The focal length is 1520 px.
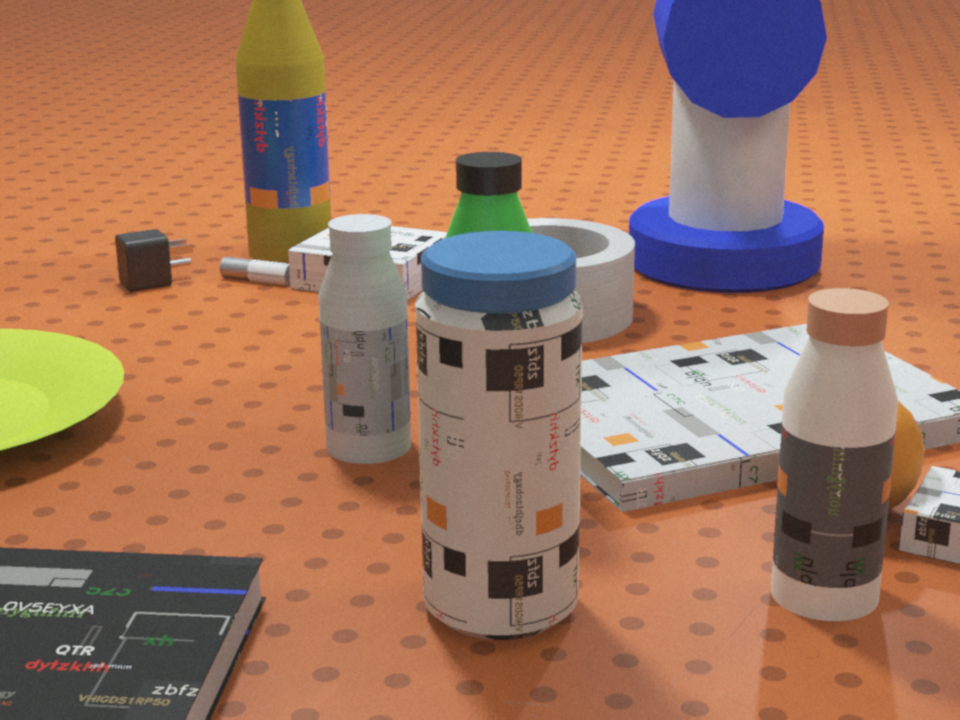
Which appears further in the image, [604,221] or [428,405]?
[604,221]

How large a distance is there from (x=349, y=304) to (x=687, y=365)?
0.677 ft

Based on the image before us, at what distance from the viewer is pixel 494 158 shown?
2.246 feet

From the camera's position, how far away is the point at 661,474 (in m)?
0.702

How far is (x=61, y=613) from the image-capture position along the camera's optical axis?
58.2 centimetres

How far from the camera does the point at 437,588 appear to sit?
0.596 m

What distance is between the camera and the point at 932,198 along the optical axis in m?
1.204

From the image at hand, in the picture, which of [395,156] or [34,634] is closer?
[34,634]

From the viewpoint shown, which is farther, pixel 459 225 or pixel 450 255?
pixel 459 225

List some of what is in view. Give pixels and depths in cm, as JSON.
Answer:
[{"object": "jar", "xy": [499, 432], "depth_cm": 55.8}, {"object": "bottle", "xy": [835, 461], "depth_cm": 58.3}]

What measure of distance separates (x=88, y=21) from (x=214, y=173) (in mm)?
937

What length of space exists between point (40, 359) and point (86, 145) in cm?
59.6

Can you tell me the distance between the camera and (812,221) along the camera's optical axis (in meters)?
1.020

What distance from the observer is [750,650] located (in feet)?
1.929

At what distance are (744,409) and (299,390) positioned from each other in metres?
0.245

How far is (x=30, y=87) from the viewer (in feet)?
5.499

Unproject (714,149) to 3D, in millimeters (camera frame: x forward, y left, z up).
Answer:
(984, -152, 136)

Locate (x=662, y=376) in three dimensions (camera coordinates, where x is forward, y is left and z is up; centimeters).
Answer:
(81.3, -9.8, -0.9)
